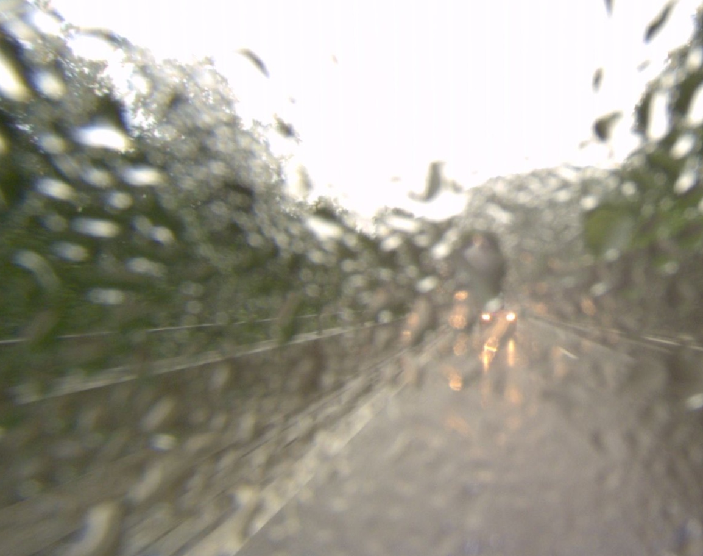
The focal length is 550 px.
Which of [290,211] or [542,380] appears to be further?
[290,211]

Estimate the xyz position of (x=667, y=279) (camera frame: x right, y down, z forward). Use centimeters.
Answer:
(1494, -1, 2355)

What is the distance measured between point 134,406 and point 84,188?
2738 cm

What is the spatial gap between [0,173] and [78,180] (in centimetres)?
1023

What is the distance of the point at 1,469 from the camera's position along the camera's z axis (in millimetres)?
4440

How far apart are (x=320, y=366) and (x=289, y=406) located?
281 centimetres

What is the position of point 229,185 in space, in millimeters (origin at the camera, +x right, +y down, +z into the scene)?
(-7569, -6236, 41820)

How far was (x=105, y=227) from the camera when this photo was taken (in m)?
30.6

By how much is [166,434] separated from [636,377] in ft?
28.3

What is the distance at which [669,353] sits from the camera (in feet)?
47.1

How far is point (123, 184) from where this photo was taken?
29.0 meters

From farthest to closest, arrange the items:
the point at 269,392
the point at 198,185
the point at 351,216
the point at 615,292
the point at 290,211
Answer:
the point at 351,216, the point at 290,211, the point at 198,185, the point at 615,292, the point at 269,392

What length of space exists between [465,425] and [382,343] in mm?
10275

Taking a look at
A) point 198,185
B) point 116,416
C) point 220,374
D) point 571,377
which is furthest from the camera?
point 198,185

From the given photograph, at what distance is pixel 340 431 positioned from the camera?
7.41m

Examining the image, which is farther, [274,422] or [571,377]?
[571,377]

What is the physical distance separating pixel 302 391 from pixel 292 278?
32698 millimetres

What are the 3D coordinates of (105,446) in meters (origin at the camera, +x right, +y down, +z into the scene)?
(-2.00, 1.47, 5.42)

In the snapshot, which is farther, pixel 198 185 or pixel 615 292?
pixel 198 185

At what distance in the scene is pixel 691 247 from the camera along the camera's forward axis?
21.4 m

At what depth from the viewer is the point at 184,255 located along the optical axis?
26.3 m

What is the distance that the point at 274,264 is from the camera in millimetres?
41134

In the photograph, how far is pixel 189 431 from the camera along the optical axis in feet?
22.0
